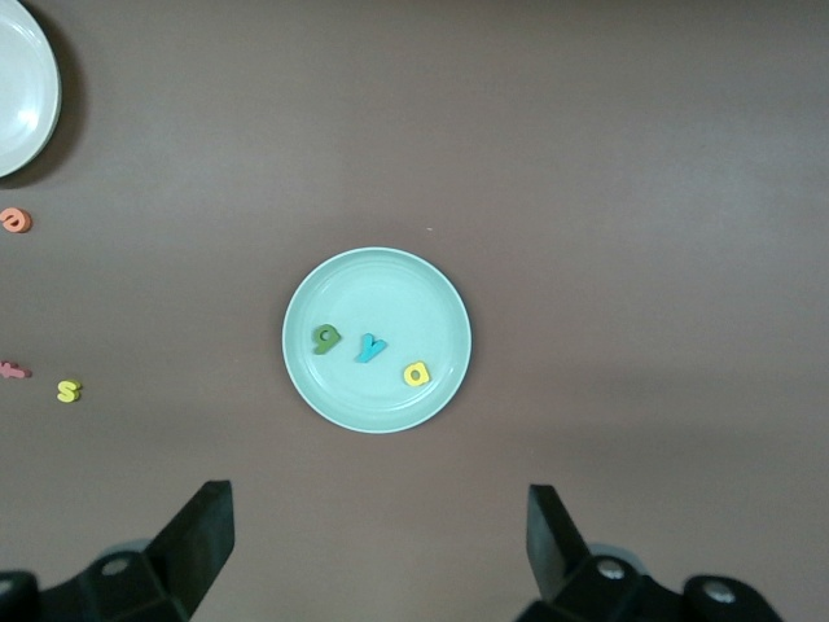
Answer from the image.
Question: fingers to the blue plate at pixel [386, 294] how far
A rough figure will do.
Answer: Looks like 38 cm.

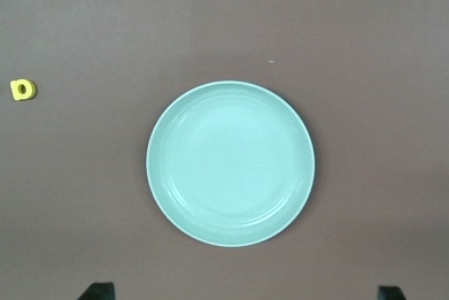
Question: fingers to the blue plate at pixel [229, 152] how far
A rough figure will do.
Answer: Looks like 38 cm.

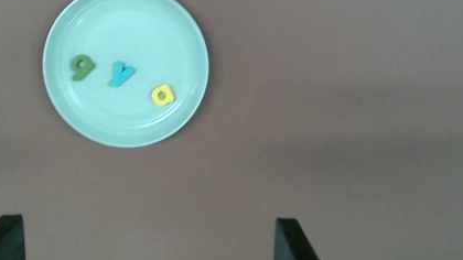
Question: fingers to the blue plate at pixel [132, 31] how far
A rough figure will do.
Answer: Looks like 38 cm.

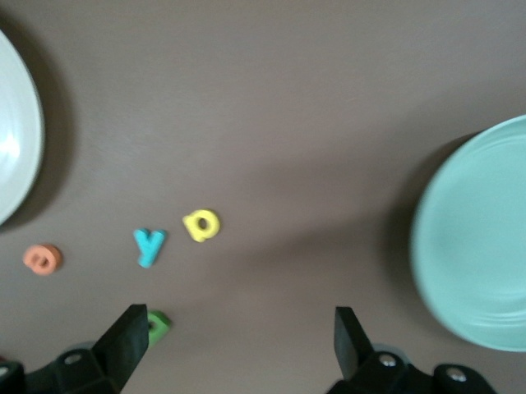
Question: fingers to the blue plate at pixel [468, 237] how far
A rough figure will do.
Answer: Looks like 22 cm.

